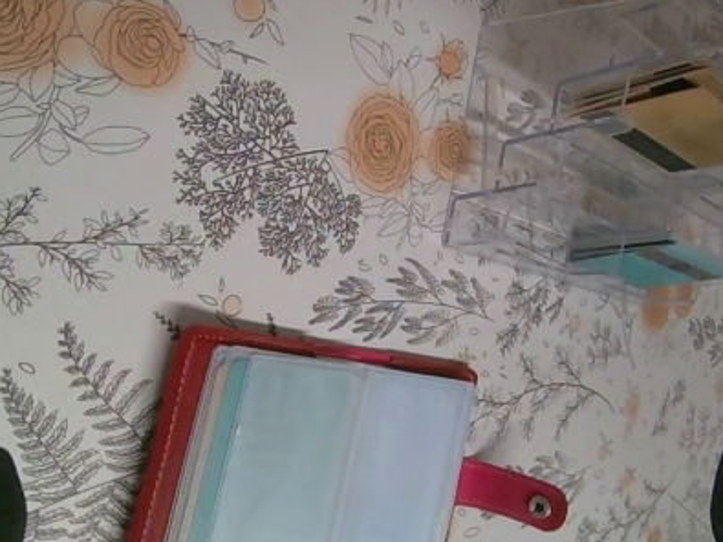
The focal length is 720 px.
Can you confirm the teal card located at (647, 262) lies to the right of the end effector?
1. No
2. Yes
2. Yes
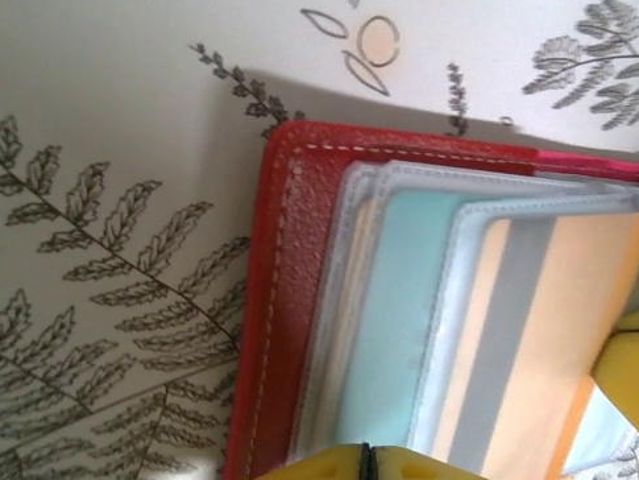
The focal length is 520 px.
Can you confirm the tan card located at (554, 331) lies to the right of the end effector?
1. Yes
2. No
1. Yes
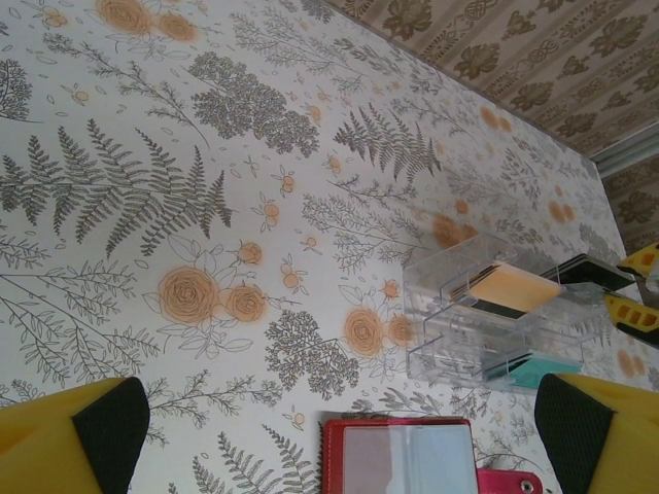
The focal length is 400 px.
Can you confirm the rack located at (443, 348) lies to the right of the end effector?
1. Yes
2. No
1. Yes
